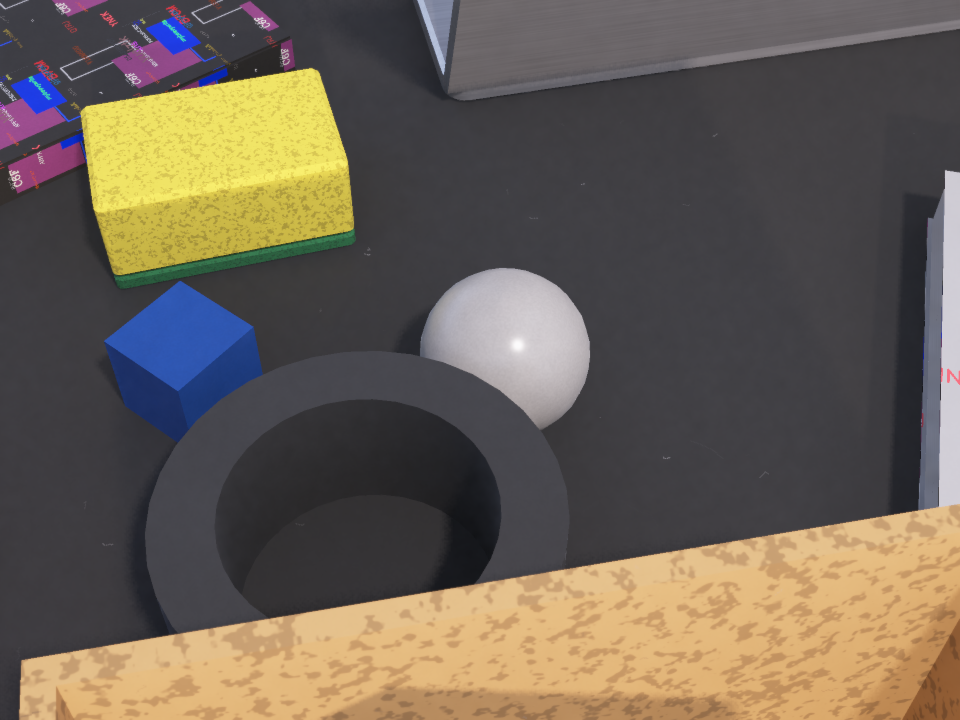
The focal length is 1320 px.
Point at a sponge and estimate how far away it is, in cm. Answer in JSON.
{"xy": [217, 177], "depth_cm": 44.7}
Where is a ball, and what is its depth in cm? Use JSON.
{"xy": [513, 339], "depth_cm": 38.8}
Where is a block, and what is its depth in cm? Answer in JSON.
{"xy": [181, 359], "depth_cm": 40.5}
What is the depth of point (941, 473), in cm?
38.8
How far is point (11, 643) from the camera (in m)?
0.379
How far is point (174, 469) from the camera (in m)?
0.359
